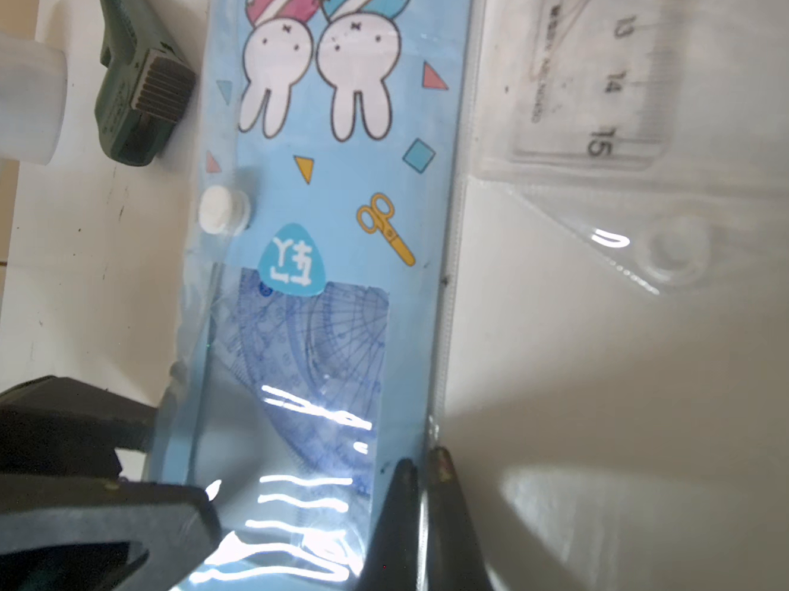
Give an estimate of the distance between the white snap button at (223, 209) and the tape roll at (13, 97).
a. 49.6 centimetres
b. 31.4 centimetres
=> b.
